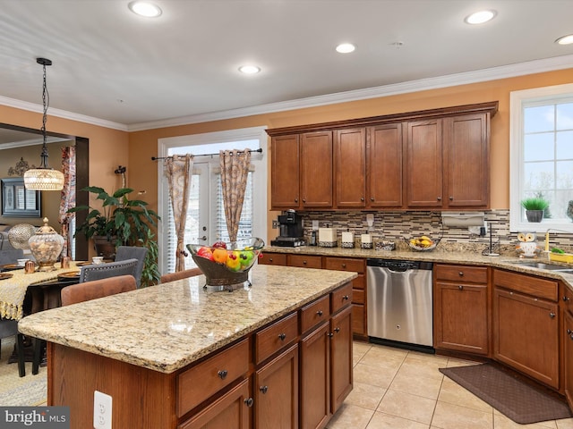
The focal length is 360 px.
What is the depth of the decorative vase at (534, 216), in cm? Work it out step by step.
Opposite edges: (525, 213), (544, 213)
Actual size ≈ 17.2 cm
Apparent size = 544 − 525 = 19 px
Distance = focal length × actual size ÷ apparent size = 360 × 17.2 ÷ 19 = 325.9 cm
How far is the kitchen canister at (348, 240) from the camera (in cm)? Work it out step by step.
Opposite edges: (348, 231), (348, 248)
Actual size ≈ 19.9 cm
Apparent size = 248 − 231 = 17 px
Distance = focal length × actual size ÷ apparent size = 360 × 19.9 ÷ 17 = 421.4 cm
